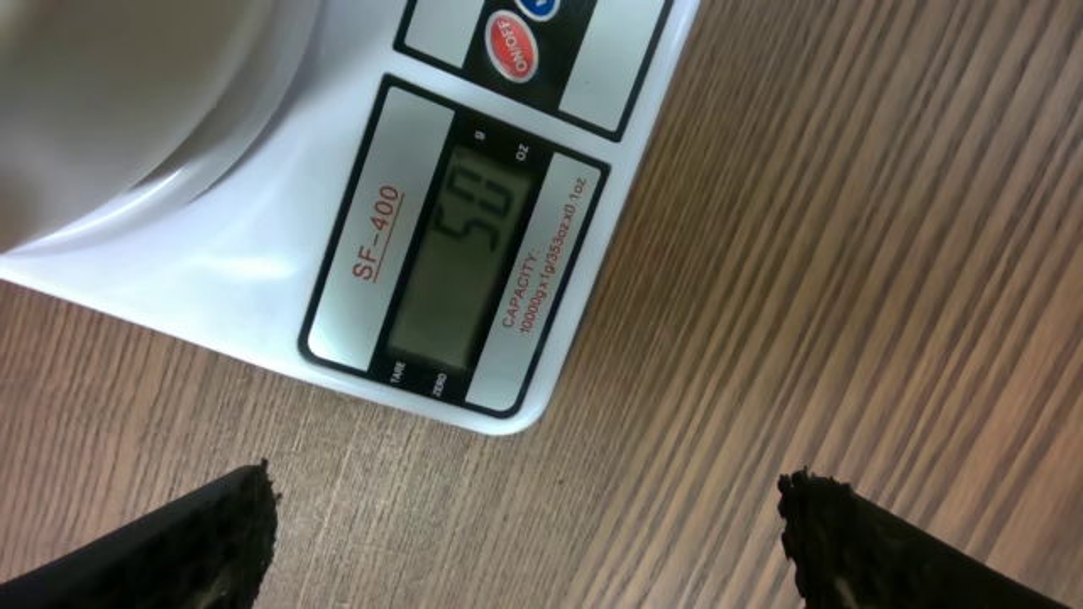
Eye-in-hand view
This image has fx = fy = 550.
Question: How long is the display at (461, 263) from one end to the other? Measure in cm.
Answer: about 5.0 cm

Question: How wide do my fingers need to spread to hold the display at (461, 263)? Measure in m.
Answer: about 0.021 m

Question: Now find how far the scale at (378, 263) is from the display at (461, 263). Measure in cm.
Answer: about 1.9 cm

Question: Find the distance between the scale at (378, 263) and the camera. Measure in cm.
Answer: about 12.7 cm

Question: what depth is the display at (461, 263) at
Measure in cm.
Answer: about 13.0 cm

